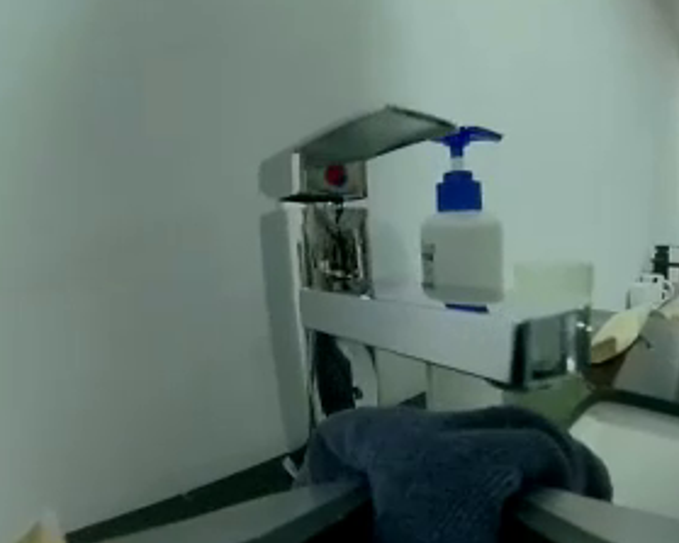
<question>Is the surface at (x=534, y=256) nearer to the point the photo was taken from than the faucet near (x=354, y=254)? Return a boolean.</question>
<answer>false</answer>
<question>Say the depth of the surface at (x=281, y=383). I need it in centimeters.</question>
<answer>19.1 centimeters</answer>
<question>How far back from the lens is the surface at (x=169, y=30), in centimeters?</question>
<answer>19.6 centimeters</answer>
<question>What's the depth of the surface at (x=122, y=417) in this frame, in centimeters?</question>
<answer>19.2 centimeters</answer>
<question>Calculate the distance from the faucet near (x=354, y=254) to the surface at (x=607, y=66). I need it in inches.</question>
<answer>36.3 inches</answer>
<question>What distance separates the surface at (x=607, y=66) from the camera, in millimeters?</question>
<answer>661 millimeters</answer>
